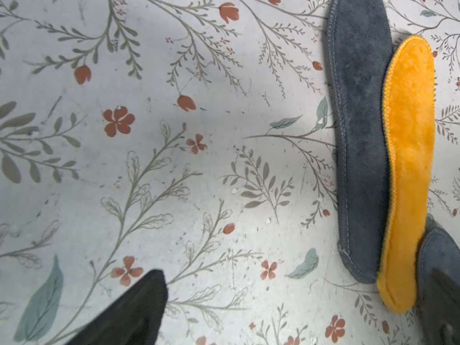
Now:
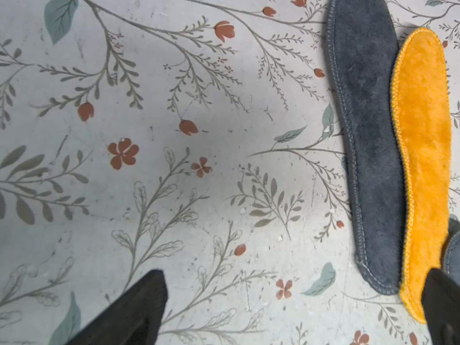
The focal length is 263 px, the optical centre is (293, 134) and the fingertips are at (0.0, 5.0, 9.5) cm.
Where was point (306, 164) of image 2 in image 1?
[298, 152]
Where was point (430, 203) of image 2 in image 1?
[411, 201]
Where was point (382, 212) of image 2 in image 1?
[366, 204]
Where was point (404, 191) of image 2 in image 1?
[388, 187]
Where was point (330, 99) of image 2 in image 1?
[326, 92]
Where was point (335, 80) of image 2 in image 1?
[332, 74]
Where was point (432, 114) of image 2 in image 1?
[419, 118]
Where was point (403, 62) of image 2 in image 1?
[396, 65]
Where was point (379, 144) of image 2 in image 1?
[369, 140]
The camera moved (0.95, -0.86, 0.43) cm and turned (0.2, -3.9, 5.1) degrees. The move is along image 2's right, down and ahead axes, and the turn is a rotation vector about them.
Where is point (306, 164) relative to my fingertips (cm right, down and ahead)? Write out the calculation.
Match in image 1: (298, 152)
Lens distortion: small
Corrected for the turn = (298, 152) rotated by (-0.2, 3.9, -5.1) degrees = (318, 152)
Disparity in x = 318 − 306 = 12 px
Pixels from centre = 318 − 293 = 25 px
Depth = (focal length × move right − pixels from centre × move ahead) ÷ disparity = (263 × 0.95 − 25 × 0.43) ÷ 12 = (249.85 − 10.75) ÷ 12 = 239.1 ÷ 12 = 19.9 cm
Right of the camera ≈ 1.0 cm
Down from the camera ≈ 2.1 cm
Offset = (right, down, depth) − fingertips = (1.0, 2.1, 19.9) − (0.0, 5.0, 9.5) = (1.0, -2.9, 10.4) cm
Would the fingertips close on that exact spot? no
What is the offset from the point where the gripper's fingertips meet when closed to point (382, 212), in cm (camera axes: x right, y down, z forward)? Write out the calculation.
Match in image 1: (366, 204)
Lens distortion: small
Corrected for the turn = (366, 204) rotated by (-0.2, 3.9, -5.1) degrees = (392, 199)
Disparity in y = 199 − 212 = -13 px
Pixels from centre = 199 − 134 = 65 px
Depth = (focal length × move down − pixels from centre × move ahead) ÷ disparity = (263 × (-0.86) − 65 × 0.43) ÷ (-13) = (-226.18 − 27.95) ÷ (-13) = -254.13 ÷ (-13) = 19.5 cm
Right of the camera ≈ 6.6 cm
Down from the camera ≈ 5.4 cm
Offset = (right, down, depth) − fingertips = (6.6, 5.4, 19.5) − (0.0, 5.0, 9.5) = (6.6, 0.4, 10.0) cm
Would the fingertips close on that exact spot? no
